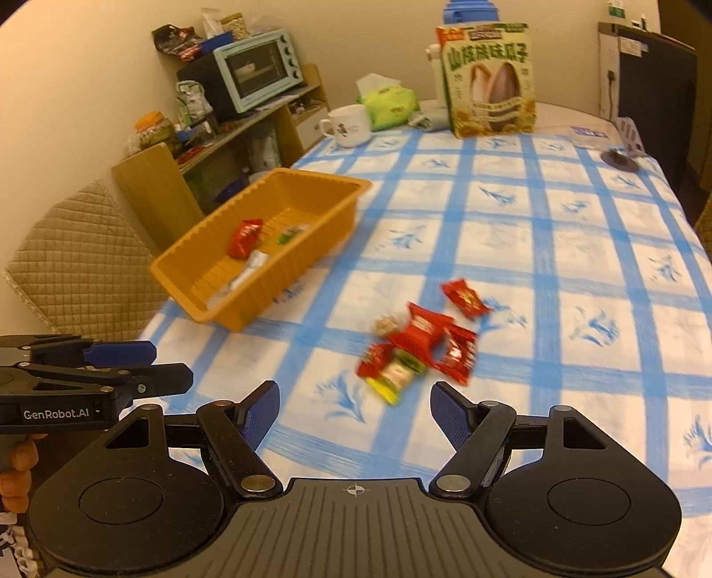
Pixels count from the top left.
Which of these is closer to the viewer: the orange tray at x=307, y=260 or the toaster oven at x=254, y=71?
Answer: The orange tray
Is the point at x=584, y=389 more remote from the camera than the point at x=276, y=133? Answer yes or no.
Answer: No
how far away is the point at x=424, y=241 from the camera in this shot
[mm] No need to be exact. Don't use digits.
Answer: Four hundred millimetres
